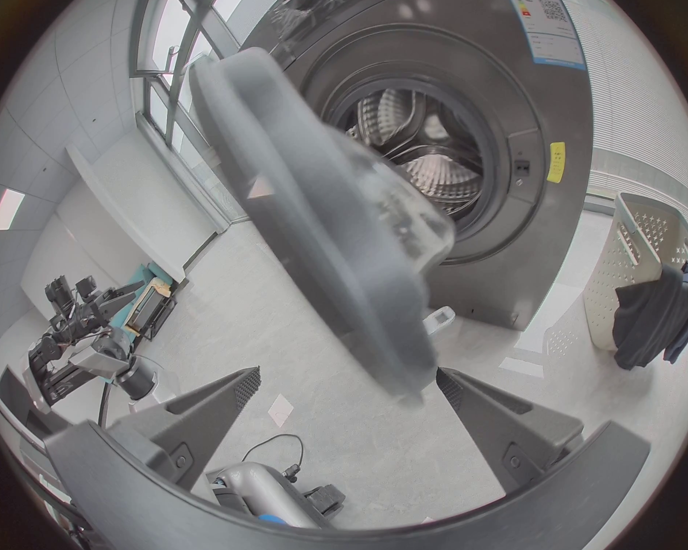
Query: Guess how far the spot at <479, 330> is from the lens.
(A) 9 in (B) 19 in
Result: B
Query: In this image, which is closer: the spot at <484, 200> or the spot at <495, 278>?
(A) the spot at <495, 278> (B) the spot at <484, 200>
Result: B
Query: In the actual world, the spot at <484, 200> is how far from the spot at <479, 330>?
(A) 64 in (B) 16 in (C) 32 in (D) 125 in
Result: B
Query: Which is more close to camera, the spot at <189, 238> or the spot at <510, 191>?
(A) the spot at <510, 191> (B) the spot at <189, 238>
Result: A
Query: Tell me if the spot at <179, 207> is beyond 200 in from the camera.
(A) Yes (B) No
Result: B
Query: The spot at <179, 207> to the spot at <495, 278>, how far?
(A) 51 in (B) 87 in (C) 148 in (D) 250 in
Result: C
